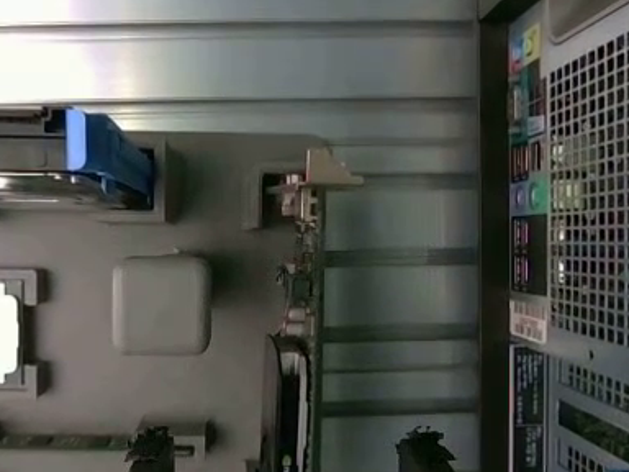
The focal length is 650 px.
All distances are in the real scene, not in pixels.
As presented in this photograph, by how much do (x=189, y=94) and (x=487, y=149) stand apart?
153 mm

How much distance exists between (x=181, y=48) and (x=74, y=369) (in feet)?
0.57

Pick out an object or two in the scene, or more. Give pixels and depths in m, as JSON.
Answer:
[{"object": "gpu", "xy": [290, 412], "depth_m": 0.256}]

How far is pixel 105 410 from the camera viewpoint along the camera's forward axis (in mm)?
320

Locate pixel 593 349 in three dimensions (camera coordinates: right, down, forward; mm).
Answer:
(108, 44, 259)

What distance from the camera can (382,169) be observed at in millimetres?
342

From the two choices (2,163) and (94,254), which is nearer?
(2,163)

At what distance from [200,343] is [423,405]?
0.19m

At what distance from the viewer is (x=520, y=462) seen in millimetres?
334

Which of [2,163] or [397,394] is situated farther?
[397,394]

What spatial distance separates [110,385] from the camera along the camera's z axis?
321mm

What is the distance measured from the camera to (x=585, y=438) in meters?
0.30

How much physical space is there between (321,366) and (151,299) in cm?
16.8

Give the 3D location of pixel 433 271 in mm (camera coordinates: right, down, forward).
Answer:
(61, 19, 345)

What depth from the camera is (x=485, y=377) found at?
333 mm

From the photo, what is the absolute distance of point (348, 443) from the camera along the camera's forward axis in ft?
1.12

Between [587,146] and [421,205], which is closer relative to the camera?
[587,146]

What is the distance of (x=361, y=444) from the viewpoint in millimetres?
341
